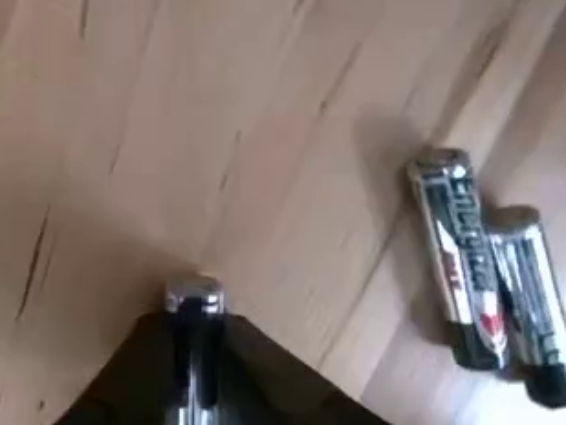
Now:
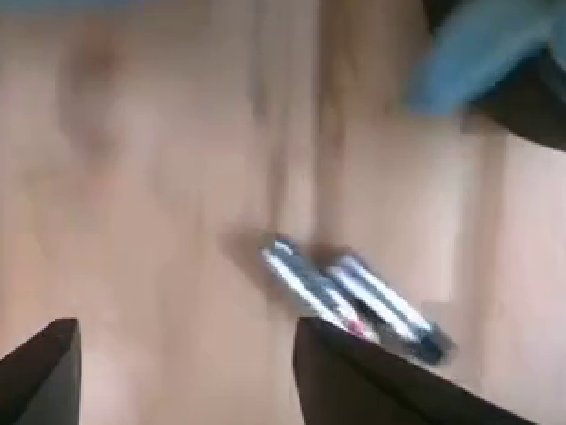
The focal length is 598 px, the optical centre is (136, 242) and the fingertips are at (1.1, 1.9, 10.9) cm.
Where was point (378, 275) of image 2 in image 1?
[550, 261]
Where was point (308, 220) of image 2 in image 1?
[488, 149]
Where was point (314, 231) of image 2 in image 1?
[484, 168]
